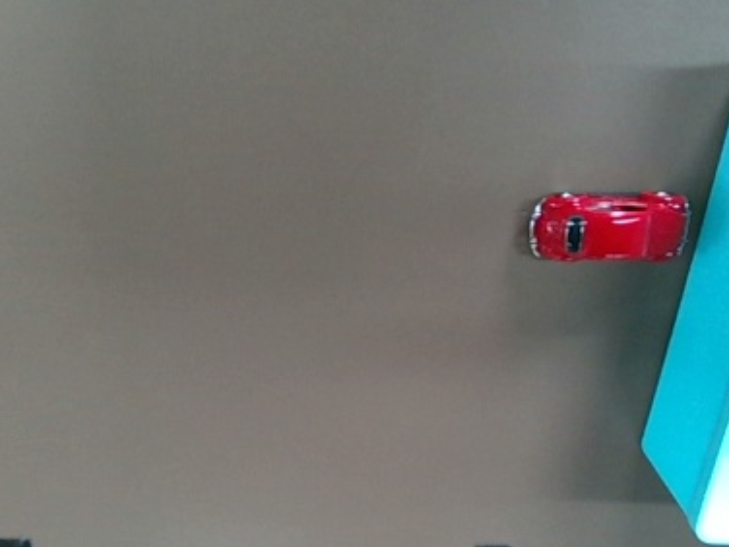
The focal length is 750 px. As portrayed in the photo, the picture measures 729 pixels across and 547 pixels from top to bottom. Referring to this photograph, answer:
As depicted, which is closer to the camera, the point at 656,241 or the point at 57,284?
the point at 57,284

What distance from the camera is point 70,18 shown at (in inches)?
17.87

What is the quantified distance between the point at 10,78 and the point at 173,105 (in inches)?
4.06

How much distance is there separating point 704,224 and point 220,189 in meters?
0.343

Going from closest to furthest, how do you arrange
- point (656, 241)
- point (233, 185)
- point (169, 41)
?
1. point (169, 41)
2. point (233, 185)
3. point (656, 241)

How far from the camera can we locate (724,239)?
20.72 inches

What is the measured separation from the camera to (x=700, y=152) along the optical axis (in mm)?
537

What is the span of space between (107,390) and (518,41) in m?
0.371

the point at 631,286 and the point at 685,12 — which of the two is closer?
the point at 685,12

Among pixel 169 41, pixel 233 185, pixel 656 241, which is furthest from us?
pixel 656 241

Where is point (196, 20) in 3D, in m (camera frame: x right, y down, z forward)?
(-0.105, -0.158, 0.465)

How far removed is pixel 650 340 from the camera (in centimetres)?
57.5

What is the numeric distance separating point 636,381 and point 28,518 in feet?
1.563

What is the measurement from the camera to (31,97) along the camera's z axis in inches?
18.28

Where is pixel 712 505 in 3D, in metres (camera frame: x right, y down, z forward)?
(0.252, 0.169, 0.558)

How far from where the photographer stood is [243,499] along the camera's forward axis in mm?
570

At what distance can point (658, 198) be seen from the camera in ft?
1.744

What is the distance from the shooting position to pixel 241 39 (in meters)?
0.472

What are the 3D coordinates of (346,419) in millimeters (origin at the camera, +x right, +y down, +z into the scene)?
(-15, 110, 561)

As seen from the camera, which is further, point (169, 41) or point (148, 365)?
point (148, 365)

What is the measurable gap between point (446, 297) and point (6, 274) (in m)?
0.307

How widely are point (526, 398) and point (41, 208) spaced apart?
374mm

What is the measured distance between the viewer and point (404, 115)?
501mm
